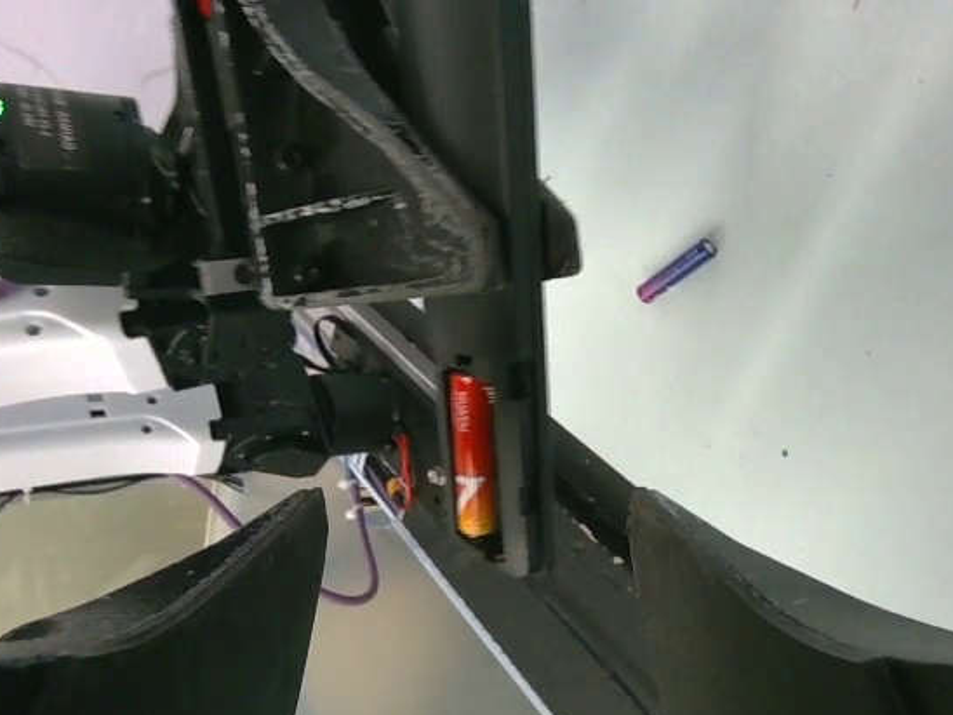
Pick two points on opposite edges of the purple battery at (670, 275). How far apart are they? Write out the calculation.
Real size: about 4.4 cm
Edges: (639, 299), (714, 242)
Size in the image = sqrt((714 - 639)^2 + (299 - 242)^2) = 94 px
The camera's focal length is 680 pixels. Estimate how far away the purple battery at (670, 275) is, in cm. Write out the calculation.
Depth = focal length * real size / size in the image = 680 * 4.4 / 94 = 31.8 cm
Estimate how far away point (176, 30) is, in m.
0.18
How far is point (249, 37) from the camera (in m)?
0.17
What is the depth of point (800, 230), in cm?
28.6
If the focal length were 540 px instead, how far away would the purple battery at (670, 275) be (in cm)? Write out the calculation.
Depth = focal length * real size / size in the image = 540 * 4.4 / 94 = 25.3 cm
